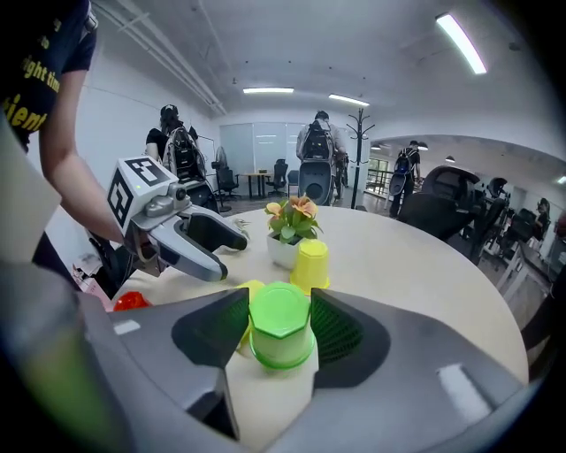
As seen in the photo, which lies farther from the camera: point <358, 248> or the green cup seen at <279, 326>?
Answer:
point <358, 248>
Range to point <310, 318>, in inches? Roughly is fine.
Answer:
about 4in
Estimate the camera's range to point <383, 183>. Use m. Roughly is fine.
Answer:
about 3.97m
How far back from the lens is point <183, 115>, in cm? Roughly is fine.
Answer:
about 200cm
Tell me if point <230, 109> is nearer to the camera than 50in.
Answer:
nope
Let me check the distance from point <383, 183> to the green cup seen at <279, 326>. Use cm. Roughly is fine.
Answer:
about 550cm
